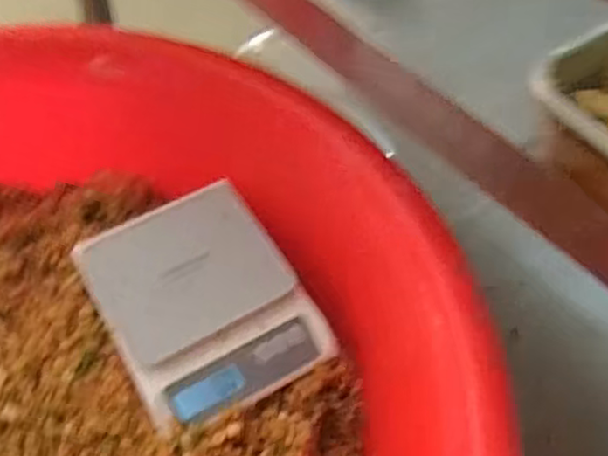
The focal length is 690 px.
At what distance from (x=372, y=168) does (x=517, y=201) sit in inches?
5.05

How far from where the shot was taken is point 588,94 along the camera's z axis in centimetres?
35.3

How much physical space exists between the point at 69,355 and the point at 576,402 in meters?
0.755

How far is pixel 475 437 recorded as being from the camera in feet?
1.352

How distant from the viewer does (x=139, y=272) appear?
544 mm

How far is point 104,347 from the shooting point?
53.0cm

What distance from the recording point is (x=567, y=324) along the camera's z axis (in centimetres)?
100.7

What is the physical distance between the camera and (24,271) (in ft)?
1.909

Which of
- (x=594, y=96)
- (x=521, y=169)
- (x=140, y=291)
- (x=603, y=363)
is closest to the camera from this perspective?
(x=594, y=96)

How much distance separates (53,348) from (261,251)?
183mm

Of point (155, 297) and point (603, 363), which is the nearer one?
point (155, 297)

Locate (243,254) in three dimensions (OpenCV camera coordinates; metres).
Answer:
(-0.051, 0.022, 0.569)

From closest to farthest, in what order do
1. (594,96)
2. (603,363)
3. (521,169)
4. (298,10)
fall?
(594,96) → (521,169) → (298,10) → (603,363)

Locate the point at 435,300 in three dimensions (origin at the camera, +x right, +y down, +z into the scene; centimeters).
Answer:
(8.8, 4.8, 46.6)

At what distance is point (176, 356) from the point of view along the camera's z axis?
515mm

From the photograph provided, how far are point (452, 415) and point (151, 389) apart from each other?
0.219 metres

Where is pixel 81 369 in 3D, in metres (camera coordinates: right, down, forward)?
(-0.173, 0.109, 0.527)

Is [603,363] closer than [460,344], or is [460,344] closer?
[460,344]

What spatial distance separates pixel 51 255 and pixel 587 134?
0.447 m

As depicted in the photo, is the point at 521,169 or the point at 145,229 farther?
the point at 145,229

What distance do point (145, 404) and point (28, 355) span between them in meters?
0.108

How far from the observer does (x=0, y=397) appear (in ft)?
1.685

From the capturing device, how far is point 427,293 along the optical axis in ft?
1.549
